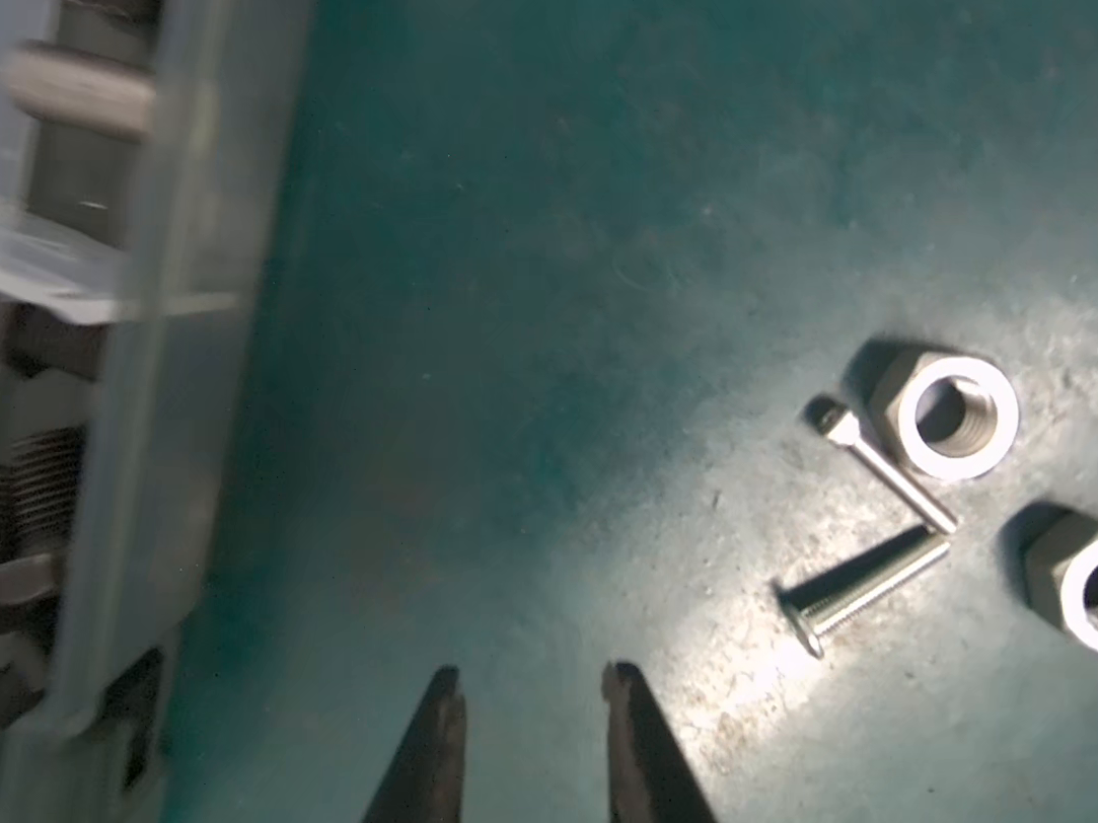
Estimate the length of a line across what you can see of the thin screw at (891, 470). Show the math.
Actual size: about 3.7 cm
Edges: (822, 410), (957, 526)
Apparent size = sqrt((957 - 822)^2 + (526 - 410)^2) = 178 px
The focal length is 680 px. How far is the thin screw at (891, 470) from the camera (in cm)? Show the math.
Depth = focal length * actual size / apparent size = 680 * 3.7 / 178 = 14.1 cm
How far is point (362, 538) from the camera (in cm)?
16.1
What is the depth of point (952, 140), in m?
0.14
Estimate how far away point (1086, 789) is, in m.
0.15
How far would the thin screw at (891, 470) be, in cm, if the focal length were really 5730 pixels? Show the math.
Depth = focal length * actual size / apparent size = 5730 * 3.7 / 178 = 119.1 cm
